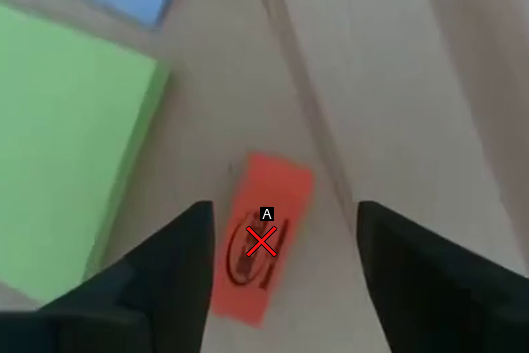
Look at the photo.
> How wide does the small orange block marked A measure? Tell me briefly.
The real-world width of the small orange block marked A is close to 1.9 centimeters.
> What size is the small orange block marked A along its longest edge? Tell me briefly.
The longest side of the small orange block marked A is approximately 5.0 centimeters.
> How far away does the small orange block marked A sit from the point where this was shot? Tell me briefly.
Measured from the camera, the small orange block marked A is 12.9 centimeters away.
